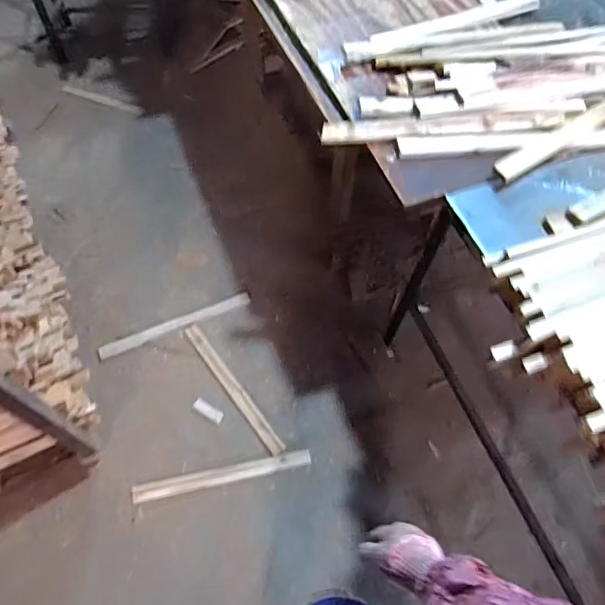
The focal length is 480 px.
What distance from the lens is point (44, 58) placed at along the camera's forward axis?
209.1 centimetres

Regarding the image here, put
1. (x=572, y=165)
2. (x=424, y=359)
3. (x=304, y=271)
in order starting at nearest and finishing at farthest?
(x=572, y=165) < (x=424, y=359) < (x=304, y=271)

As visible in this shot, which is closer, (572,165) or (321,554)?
(572,165)

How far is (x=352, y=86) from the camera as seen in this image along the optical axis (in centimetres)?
105.5

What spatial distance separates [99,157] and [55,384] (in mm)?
1214

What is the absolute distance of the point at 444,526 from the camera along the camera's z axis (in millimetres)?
1282

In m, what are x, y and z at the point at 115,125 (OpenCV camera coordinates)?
(-0.799, -0.752, 2.028)

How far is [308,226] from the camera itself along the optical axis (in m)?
1.730

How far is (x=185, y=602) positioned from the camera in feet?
3.801

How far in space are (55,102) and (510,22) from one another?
69.87 inches

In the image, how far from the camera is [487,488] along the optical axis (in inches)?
50.74

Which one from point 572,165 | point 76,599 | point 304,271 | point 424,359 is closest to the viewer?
point 572,165

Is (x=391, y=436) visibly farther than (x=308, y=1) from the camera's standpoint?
Yes

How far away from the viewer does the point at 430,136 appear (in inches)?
38.51

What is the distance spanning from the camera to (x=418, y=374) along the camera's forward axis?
1.431 meters

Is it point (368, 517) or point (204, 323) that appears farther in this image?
point (204, 323)

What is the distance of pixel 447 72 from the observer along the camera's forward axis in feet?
3.281

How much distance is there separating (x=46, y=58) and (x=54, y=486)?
1830mm

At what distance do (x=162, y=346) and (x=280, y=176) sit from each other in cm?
75.7

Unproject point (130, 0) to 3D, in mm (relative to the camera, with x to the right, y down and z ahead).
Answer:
(-759, -1336, 2104)

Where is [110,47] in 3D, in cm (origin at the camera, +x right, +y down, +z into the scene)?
(-86.5, -114.7, 214.0)

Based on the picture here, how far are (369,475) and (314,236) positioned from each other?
83.3 cm

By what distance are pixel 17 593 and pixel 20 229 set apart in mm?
987
